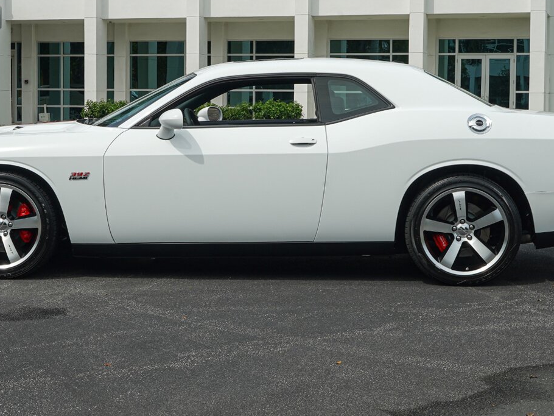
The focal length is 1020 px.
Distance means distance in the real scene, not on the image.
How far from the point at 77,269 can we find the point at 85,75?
26.4m

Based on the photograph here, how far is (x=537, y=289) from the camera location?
7076 millimetres

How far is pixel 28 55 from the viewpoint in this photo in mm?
37082

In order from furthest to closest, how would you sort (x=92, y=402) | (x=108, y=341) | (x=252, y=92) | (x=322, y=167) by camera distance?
1. (x=252, y=92)
2. (x=322, y=167)
3. (x=108, y=341)
4. (x=92, y=402)

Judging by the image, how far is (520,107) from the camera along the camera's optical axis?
33948 millimetres

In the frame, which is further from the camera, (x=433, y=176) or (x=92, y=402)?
(x=433, y=176)

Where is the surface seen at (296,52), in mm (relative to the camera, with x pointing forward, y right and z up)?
(31554, 596, 4818)

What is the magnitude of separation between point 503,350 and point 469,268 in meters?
1.79

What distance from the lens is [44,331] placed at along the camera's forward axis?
18.8 feet

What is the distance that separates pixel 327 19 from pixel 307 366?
3020cm

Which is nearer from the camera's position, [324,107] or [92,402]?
[92,402]

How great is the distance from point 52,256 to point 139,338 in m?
1.98

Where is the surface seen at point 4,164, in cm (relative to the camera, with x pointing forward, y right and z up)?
(714, -192, 31)

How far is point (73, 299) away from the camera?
6592 millimetres

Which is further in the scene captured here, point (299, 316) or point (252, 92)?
point (252, 92)

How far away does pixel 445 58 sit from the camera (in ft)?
113

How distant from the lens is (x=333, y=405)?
14.5 ft

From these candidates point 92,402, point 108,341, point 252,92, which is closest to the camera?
point 92,402

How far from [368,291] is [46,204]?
231 cm

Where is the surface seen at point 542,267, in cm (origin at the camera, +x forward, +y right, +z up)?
(804, 208, -46)

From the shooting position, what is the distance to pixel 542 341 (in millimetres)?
5546

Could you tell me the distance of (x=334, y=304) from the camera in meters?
6.50

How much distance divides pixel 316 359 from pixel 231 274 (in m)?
2.47
